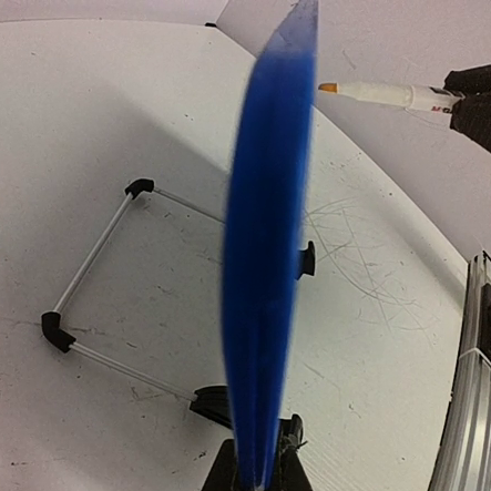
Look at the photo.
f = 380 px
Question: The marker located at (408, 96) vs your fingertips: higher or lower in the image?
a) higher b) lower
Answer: a) higher

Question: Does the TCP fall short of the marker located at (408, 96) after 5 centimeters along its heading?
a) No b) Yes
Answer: b) Yes

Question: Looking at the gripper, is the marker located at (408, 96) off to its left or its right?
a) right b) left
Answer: a) right

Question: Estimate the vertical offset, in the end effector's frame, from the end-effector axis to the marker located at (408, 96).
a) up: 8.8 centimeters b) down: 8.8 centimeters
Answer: a) up: 8.8 centimeters

